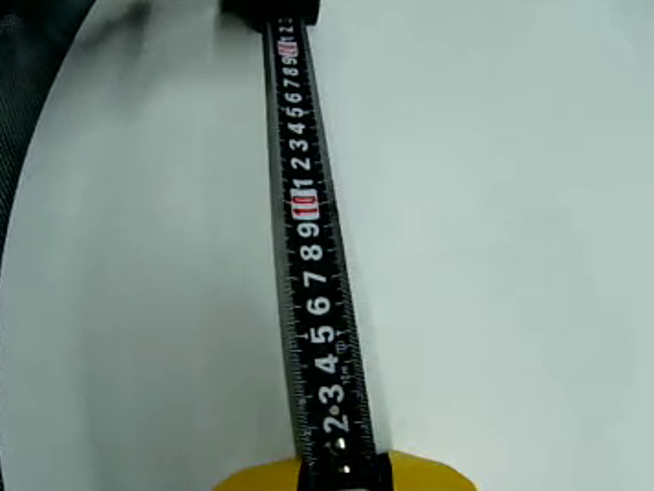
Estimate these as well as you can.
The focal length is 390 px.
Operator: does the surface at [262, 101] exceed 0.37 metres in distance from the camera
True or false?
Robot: False
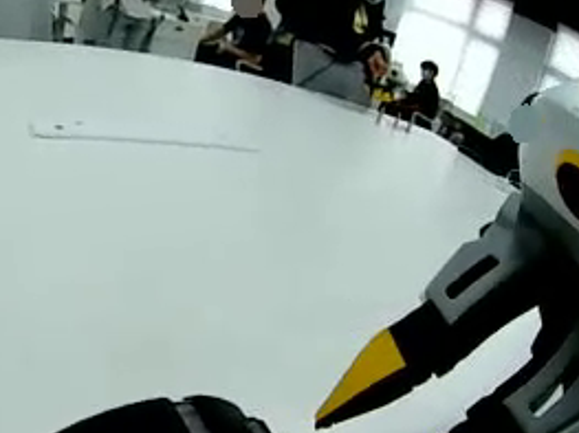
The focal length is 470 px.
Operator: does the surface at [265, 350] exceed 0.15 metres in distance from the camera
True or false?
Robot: True
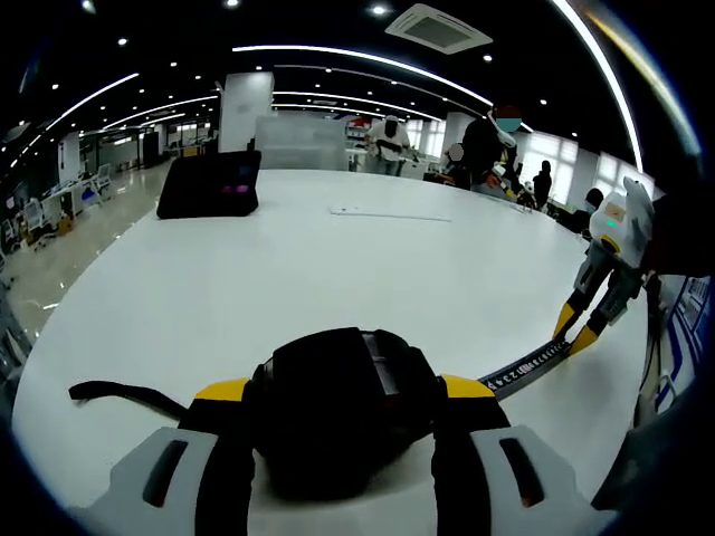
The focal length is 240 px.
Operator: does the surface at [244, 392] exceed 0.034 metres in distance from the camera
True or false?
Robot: True
